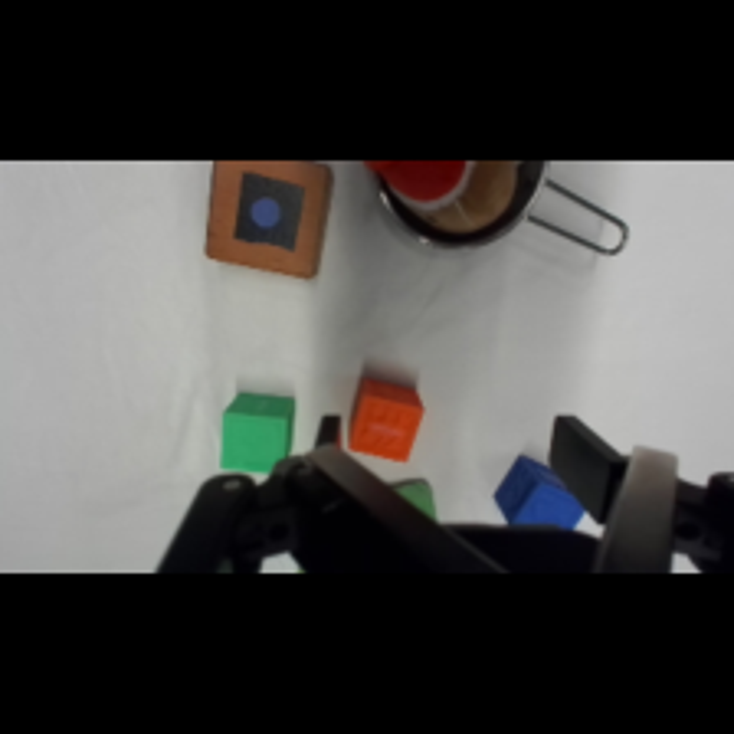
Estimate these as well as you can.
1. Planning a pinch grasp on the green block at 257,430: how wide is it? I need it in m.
It's about 0.057 m across.
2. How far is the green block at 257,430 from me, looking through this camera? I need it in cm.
About 34.7 cm.
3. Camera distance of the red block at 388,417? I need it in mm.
I'd estimate 343 mm.
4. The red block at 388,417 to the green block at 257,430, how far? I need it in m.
My estimate is 0.115 m.
